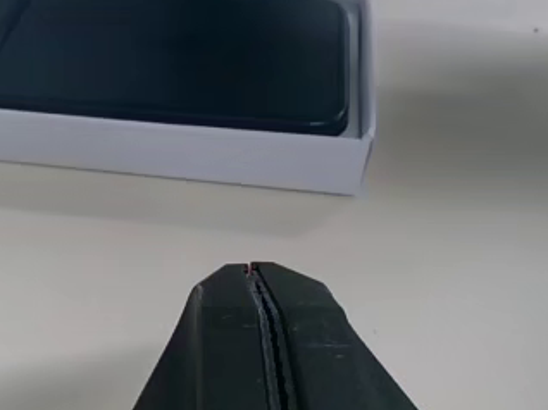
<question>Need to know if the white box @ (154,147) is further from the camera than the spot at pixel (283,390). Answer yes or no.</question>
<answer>yes</answer>
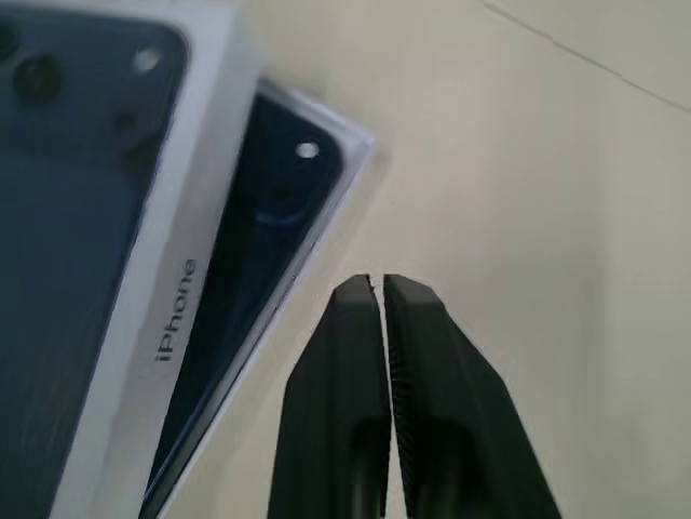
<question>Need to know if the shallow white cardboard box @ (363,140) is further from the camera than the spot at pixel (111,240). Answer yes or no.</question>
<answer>yes</answer>
